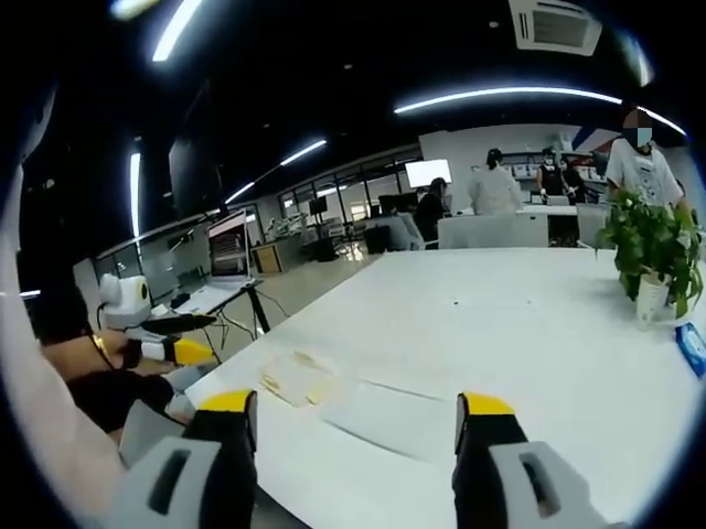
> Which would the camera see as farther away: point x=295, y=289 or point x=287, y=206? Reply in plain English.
That's point x=287, y=206.
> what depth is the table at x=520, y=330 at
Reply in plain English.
I'd say 40.1 cm.
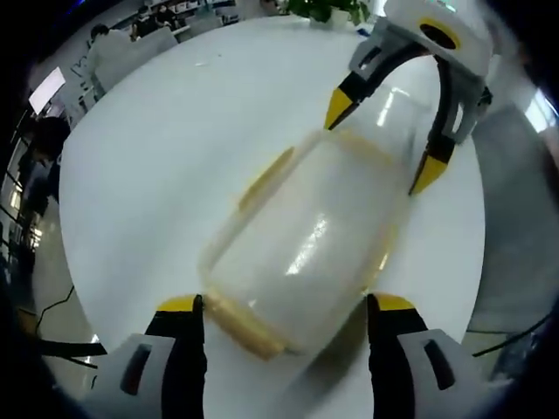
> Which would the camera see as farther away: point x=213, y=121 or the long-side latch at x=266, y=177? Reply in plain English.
That's point x=213, y=121.
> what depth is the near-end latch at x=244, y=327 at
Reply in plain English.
I'd say 10.9 cm.
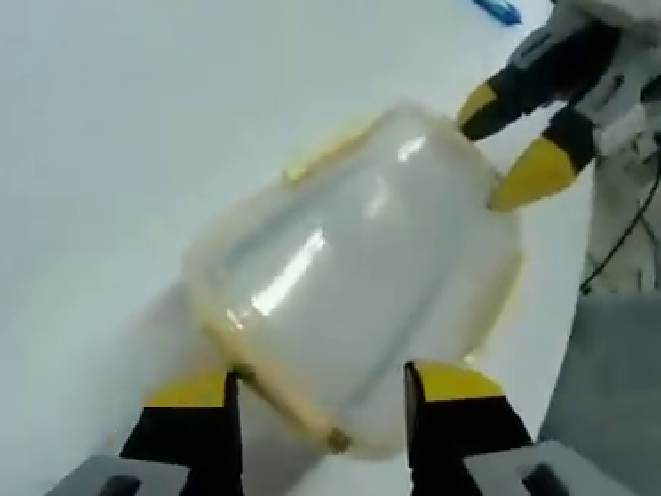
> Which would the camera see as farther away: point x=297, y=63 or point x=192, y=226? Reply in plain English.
That's point x=297, y=63.
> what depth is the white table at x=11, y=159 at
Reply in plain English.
I'd say 15.7 cm.
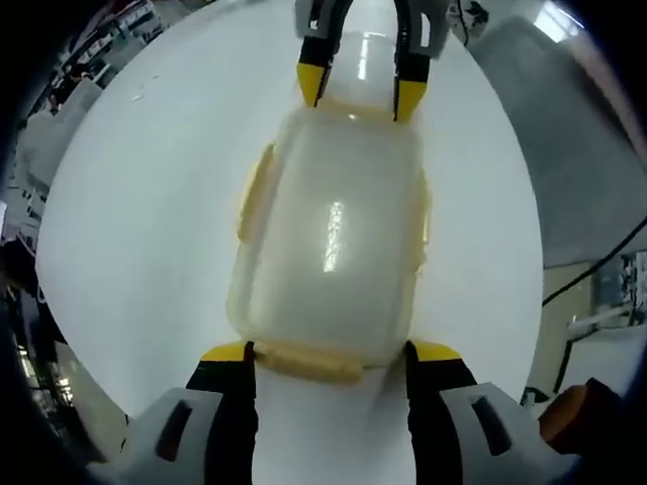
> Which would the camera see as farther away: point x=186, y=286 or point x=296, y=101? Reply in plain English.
That's point x=296, y=101.
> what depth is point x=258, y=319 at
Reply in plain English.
I'd say 11.9 cm.
